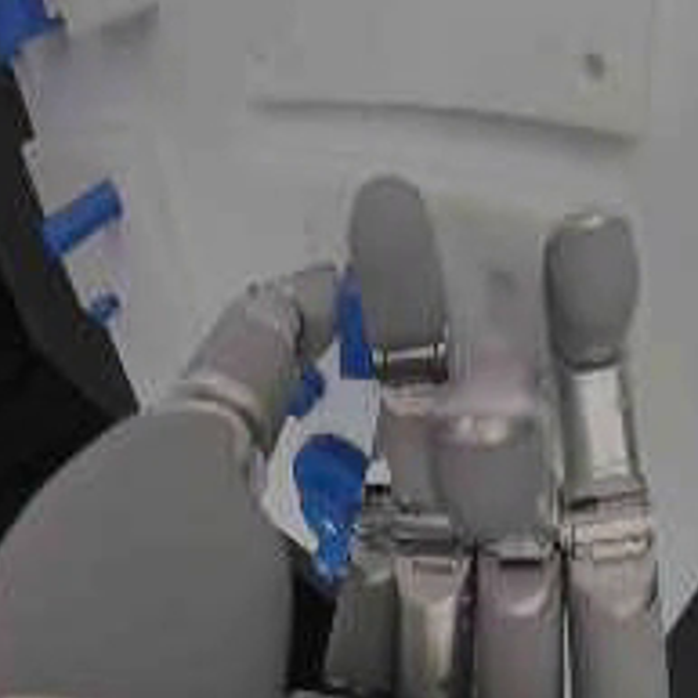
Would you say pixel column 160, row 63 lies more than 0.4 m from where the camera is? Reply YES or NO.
NO
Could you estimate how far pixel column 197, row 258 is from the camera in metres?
0.213 m
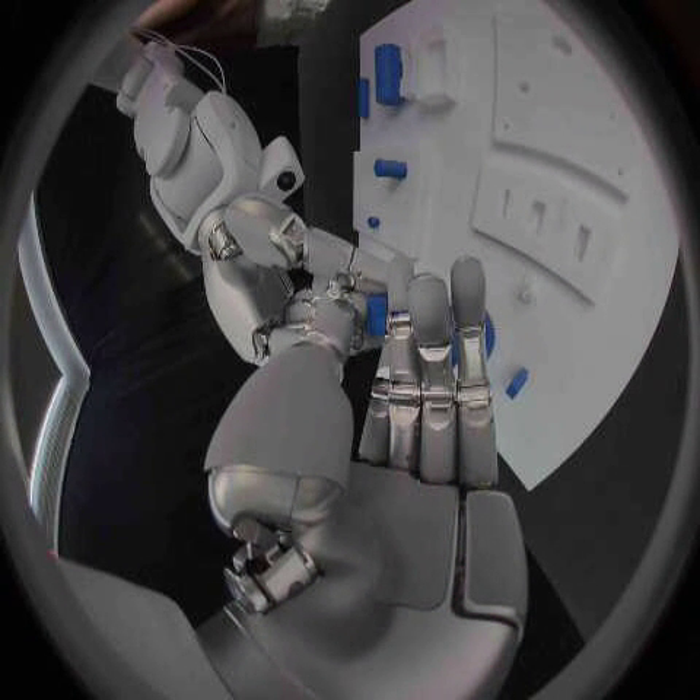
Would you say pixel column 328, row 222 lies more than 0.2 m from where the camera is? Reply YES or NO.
YES
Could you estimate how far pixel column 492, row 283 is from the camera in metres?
0.151 m
